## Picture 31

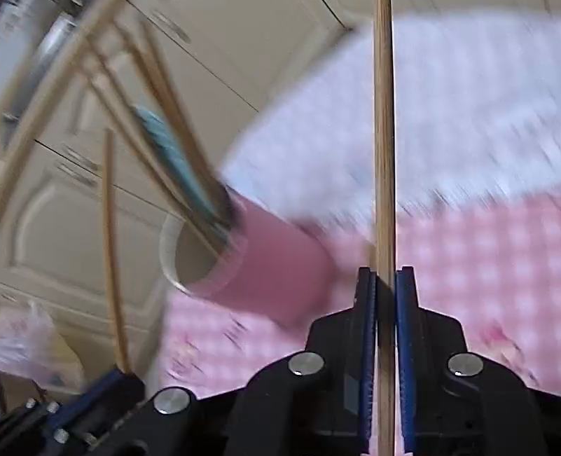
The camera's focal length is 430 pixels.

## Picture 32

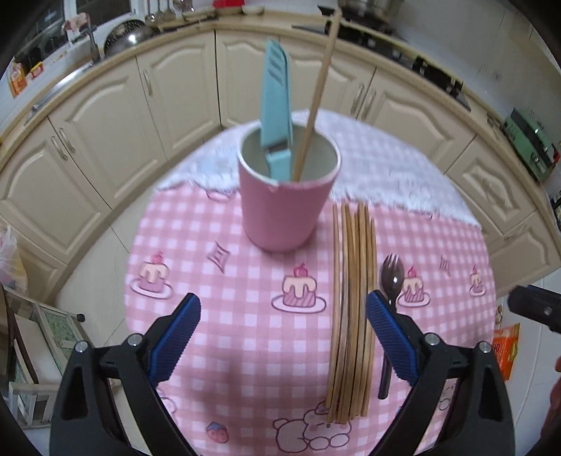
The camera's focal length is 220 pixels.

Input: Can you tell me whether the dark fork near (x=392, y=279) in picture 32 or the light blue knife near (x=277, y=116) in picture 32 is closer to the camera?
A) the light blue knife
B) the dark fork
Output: A)
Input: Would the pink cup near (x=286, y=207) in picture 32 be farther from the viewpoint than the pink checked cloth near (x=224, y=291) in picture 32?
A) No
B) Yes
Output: A)
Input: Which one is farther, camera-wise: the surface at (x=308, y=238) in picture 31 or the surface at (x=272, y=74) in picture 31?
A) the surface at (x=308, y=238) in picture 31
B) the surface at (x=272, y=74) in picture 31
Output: B)
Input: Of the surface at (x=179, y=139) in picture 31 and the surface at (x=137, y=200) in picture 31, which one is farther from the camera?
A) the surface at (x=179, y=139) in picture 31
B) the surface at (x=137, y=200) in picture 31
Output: B)
